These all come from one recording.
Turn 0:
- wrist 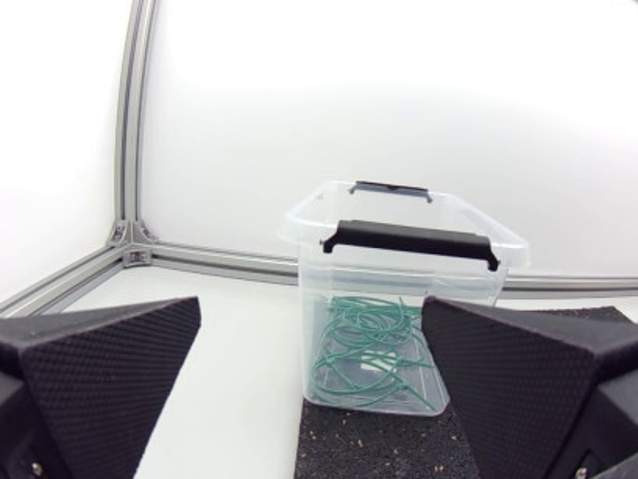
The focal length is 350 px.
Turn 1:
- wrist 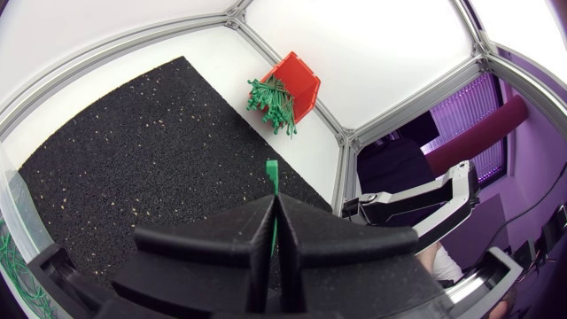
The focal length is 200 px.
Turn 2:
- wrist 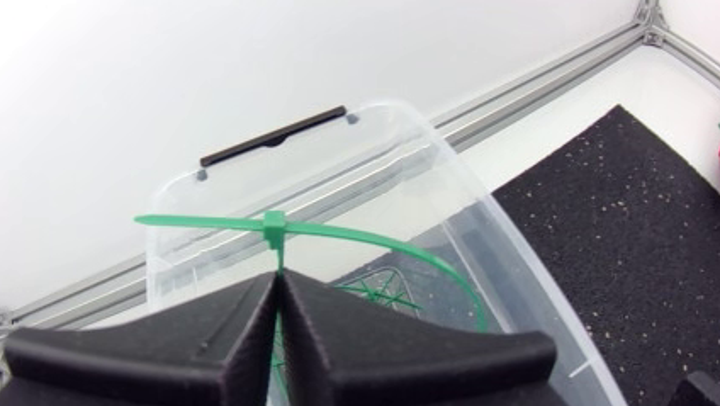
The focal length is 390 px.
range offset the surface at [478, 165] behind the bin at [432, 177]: 0.234 m
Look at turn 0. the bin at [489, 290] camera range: 0.240 m
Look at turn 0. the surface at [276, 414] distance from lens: 0.306 m
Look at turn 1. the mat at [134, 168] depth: 0.255 m
